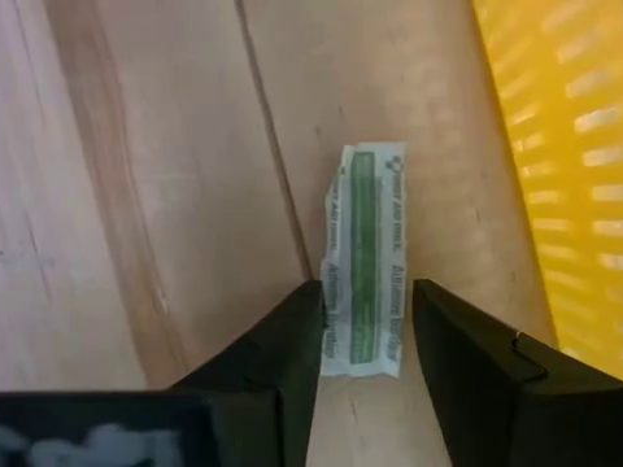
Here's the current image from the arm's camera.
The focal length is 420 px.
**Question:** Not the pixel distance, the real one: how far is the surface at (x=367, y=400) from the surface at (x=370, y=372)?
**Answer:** 1.1 centimetres

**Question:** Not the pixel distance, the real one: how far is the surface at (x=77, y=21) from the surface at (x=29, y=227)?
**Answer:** 4.9 centimetres

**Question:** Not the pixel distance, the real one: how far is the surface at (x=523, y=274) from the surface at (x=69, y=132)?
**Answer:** 12.1 centimetres

